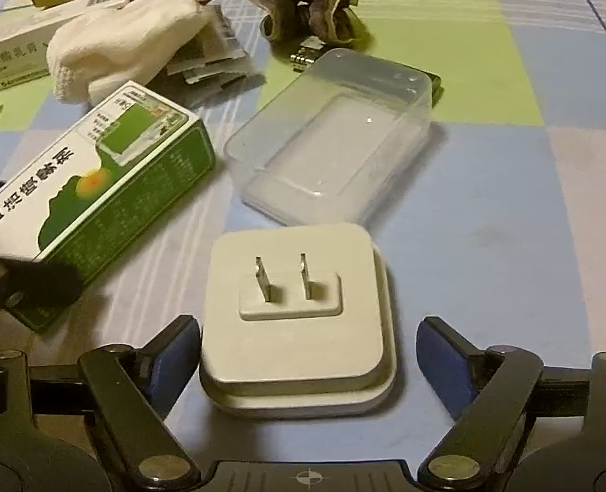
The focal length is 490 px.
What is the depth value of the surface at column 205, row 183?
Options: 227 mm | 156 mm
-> 227 mm
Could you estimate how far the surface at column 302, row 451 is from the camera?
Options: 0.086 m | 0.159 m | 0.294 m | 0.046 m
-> 0.159 m
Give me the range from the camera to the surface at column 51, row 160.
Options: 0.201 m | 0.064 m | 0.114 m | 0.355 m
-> 0.201 m
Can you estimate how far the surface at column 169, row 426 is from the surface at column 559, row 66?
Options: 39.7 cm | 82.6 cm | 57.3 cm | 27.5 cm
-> 27.5 cm
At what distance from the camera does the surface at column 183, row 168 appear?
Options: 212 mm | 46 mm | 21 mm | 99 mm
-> 212 mm
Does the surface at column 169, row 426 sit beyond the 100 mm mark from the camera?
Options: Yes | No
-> Yes
